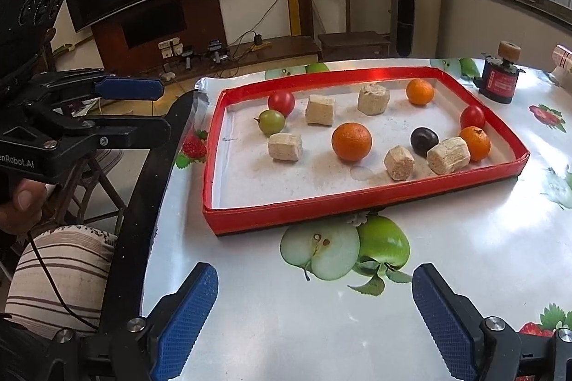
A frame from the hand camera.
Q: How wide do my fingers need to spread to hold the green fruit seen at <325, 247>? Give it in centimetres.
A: roughly 5.7 cm
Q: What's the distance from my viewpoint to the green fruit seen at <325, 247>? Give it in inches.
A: roughly 7.9 in
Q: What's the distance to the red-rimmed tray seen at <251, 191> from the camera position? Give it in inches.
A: roughly 9.5 in
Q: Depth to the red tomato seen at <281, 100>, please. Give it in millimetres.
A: roughly 304 mm
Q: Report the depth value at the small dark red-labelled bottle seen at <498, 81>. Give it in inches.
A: roughly 12.8 in
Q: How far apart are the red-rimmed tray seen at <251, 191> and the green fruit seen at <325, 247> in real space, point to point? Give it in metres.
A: roughly 0.084 m
